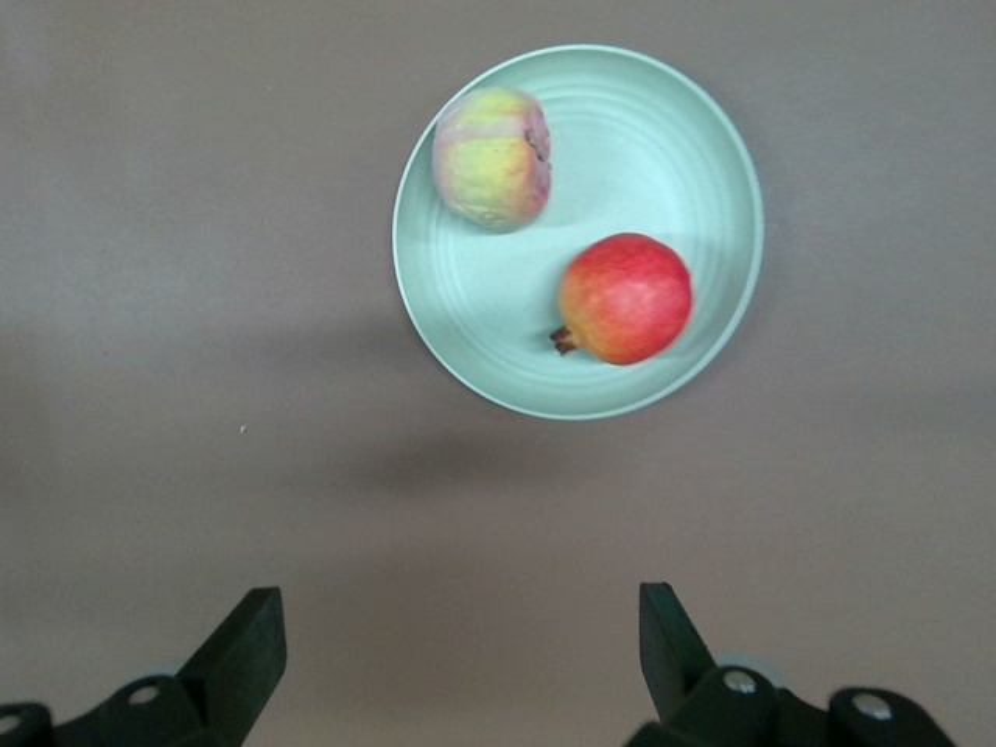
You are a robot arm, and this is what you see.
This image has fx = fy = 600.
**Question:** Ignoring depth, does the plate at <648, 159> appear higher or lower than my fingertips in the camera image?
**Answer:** higher

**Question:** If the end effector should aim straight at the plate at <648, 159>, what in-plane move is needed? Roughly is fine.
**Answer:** right by 4 inches, up by 7 inches

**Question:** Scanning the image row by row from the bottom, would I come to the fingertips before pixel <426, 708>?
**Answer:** no

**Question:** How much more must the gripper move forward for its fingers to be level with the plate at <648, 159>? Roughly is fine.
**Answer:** ~9 inches

